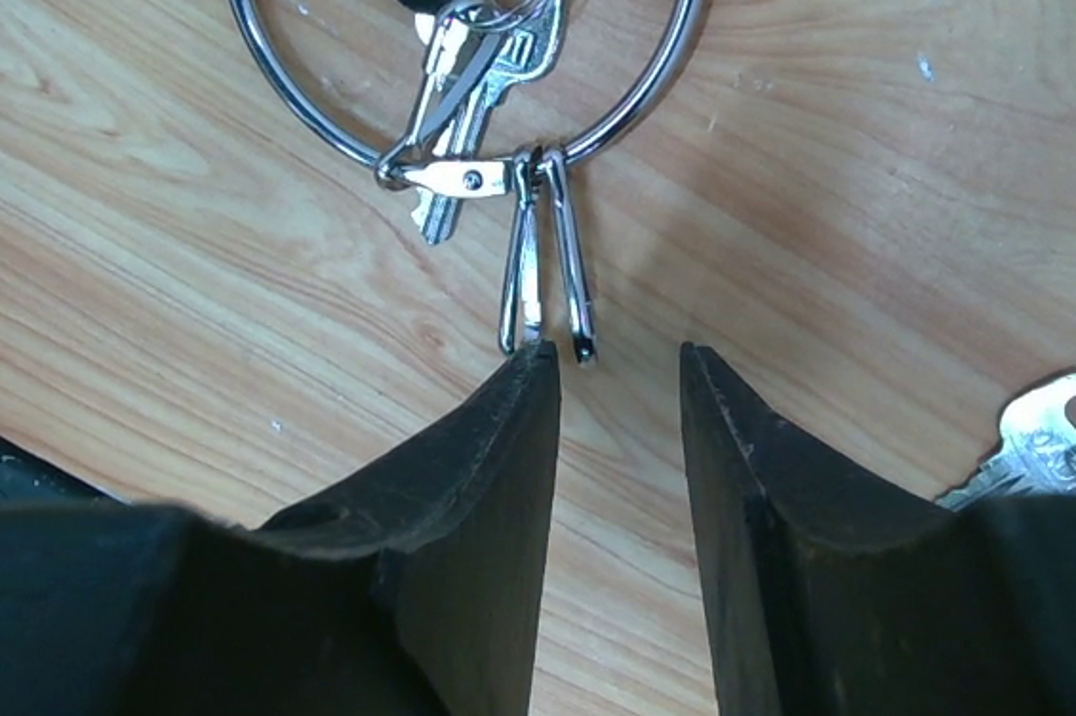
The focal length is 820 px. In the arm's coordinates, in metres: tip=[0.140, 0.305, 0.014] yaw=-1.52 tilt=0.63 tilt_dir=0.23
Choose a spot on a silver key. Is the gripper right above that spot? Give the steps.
Silver key: at (1046, 461)
Where the gripper would land: (602, 353)
Offset right in the image ≈ 0.080 m
Offset up in the image ≈ -0.017 m
Image right, in the arm's axes = (cos(yaw), sin(yaw)) = (cos(-1.52), sin(-1.52)) = (0.051, -0.999)
Image up, in the arm's axes = (-sin(yaw), cos(yaw)) = (0.999, 0.051)
Move = offset right · image right + offset up · image up = 0.080 · (0.051, -0.999) + (-0.017) · (0.999, 0.051) = (-0.013, -0.081) m
New position = tip + move = (0.140, 0.305) + (-0.013, -0.081) = (0.127, 0.224) m
Distance to move = √((-0.013)² + (-0.081)²) = 0.082 m
Lined up (within 0.02 m)? 0.082 ≥ 0.02, so no
